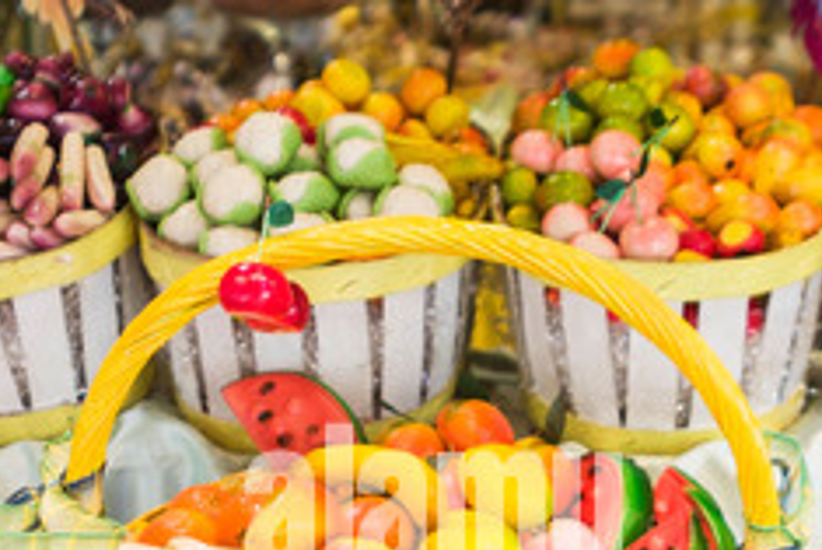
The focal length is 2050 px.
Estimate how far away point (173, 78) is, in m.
1.046
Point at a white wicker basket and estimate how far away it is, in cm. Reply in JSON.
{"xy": [645, 376], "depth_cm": 92.0}
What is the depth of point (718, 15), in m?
1.052
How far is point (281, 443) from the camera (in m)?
0.860
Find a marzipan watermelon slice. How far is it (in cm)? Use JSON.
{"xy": [292, 415], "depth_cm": 85.6}
